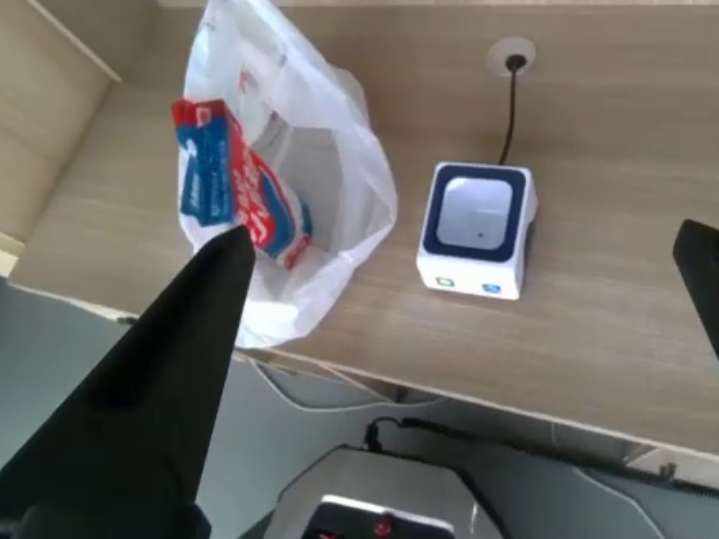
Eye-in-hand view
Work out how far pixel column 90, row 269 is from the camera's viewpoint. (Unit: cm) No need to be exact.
70
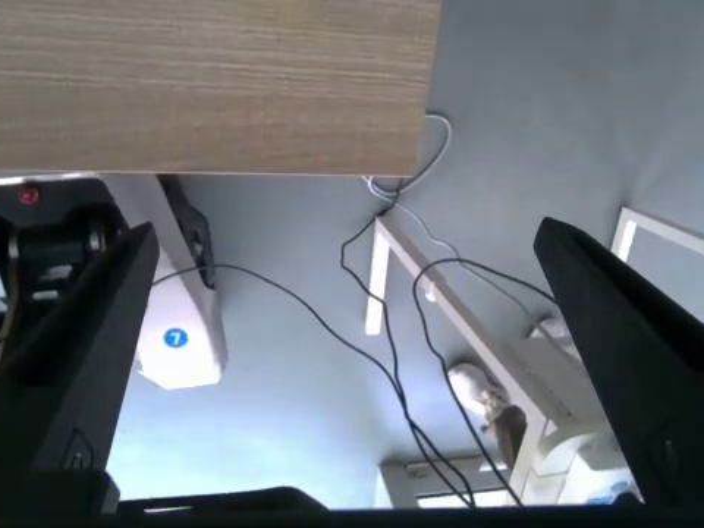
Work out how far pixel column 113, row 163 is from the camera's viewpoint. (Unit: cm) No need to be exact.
34
